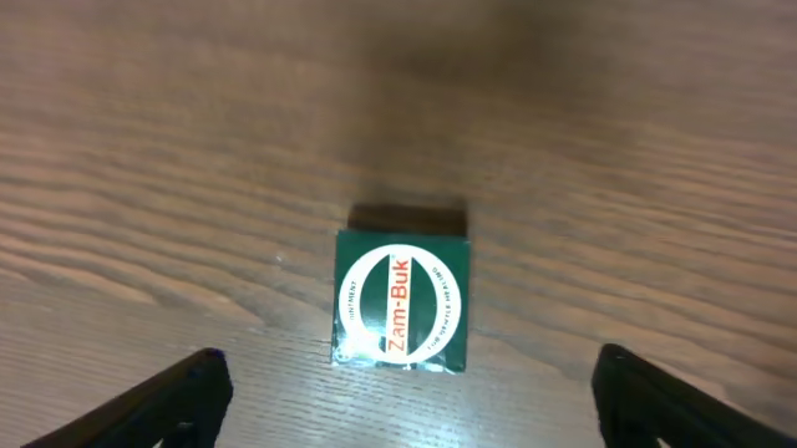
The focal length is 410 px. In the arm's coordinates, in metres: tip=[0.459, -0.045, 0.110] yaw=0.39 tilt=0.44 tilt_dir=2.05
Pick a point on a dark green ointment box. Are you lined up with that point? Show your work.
Dark green ointment box: pixel (400, 324)
Going straight down, the gripper lands at: (407, 295)
Error right in the image ≈ -0.003 m
Error up in the image ≈ -0.014 m
Image right, in the arm's axes = (cos(yaw), sin(yaw)) = (cos(0.39), sin(0.39)) = (0.925, 0.380)
Image up, in the arm's axes = (-sin(yaw), cos(yaw)) = (-0.380, 0.925)
Move = error right * image right + error up * image up = -0.003 * (0.925, 0.380) + (-0.014) * (-0.380, 0.925) = (0.003, -0.014) m
Target = tip + move = (0.459, -0.045) + (0.003, -0.014) = (0.462, -0.059) m
Distance to move = sqrt(0.003^2 + (-0.014)^2) = 0.014 m
Lined up (within 0.02 m)? 0.014 < 0.02, so yes
